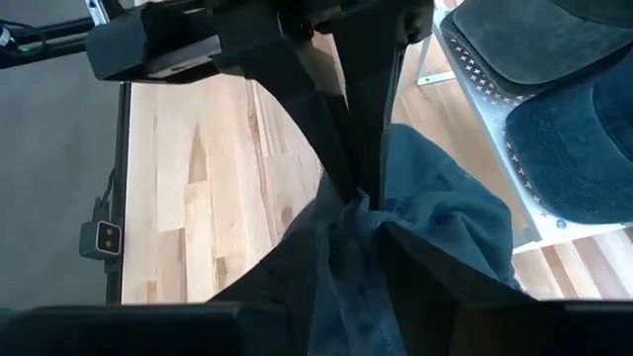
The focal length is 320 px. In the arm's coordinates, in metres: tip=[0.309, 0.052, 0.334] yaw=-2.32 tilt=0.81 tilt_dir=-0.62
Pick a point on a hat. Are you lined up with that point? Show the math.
Hat: pixel (570, 127)
Where the gripper would land if lowered straight down: (354, 238)
Gap right in the image ≈ 0.206 m
Gap up in the image ≈ 0.146 m
Image right, in the arm's axes = (cos(yaw), sin(yaw)) = (cos(-2.32), sin(-2.32)) = (-0.681, -0.732)
Image up, in the arm's axes = (-sin(yaw), cos(yaw)) = (0.732, -0.681)
Move = gap right × image right + gap up × image up = 0.206 × (-0.681, -0.732) + 0.146 × (0.732, -0.681) = (-0.033, -0.250) m
New position = tip + move = (0.309, 0.052) + (-0.033, -0.250) = (0.276, -0.198) m
Distance to move = √((-0.033)² + (-0.250)²) = 0.252 m
Lined up (within 0.02 m)? 0.252 ≥ 0.02, so no
